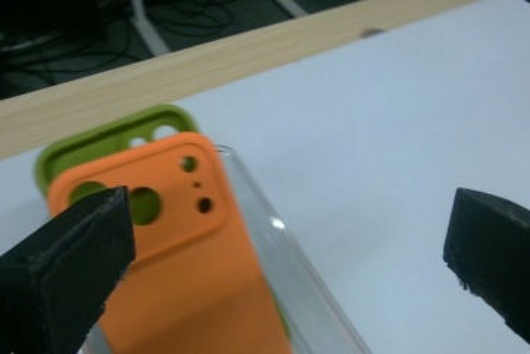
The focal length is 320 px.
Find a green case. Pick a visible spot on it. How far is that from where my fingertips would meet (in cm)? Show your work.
Where the fingertips would meet: at (287, 198), depth ≈ 11.4 cm
Green case: at (164, 120), depth ≈ 16.6 cm
Forward = object depth - fingertip depth = 16.6 - 11.4 = 5.2 cm
Right of the fingertips ≈ -6.0 cm
Down from the fingertips ≈ -3.7 cm
Total distance = sqrt(forward^2 + right^2 + down^2) = sqrt(5.2^2 + (-6.0)^2 + (-3.7)^2) = 8.8 cm
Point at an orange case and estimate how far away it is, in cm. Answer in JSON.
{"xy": [190, 303], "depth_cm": 15.0}
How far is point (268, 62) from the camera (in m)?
0.39
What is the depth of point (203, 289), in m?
0.15
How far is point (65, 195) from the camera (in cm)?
13.1
